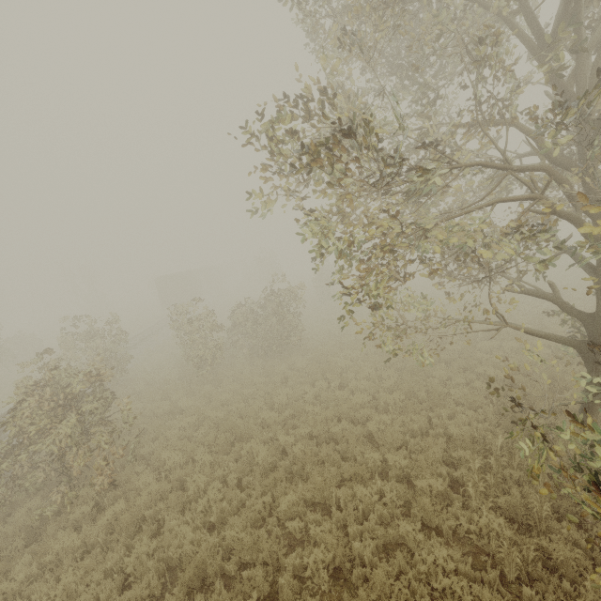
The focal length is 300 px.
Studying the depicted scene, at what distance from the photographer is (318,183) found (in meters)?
4.88

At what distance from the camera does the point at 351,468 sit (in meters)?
7.37

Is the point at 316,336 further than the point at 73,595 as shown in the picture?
Yes

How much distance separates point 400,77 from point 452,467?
10.5 m

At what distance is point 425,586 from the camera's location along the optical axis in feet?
16.4

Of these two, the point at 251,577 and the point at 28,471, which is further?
the point at 28,471

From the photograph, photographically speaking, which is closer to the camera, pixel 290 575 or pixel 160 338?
pixel 290 575

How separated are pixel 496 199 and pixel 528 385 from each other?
25.8 feet

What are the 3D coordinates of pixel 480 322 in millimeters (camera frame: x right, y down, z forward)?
(4046, 497, 6762)

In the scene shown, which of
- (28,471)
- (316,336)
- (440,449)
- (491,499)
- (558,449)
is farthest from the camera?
(316,336)

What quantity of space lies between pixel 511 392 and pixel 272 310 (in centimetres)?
1105

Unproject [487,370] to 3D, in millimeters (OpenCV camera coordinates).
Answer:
(6765, 2526, 10852)

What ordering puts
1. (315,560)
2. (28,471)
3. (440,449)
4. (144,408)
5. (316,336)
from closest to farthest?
1. (315,560)
2. (440,449)
3. (28,471)
4. (144,408)
5. (316,336)

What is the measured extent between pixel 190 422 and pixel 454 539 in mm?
8860

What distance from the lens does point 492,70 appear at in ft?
17.3

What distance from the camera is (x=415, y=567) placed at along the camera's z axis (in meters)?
5.46

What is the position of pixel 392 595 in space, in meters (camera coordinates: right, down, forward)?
(1.45, 4.69, 4.77)

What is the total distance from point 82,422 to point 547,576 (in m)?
11.5

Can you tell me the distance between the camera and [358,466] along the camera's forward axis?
24.3 feet

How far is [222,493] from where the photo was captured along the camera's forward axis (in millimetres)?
7488
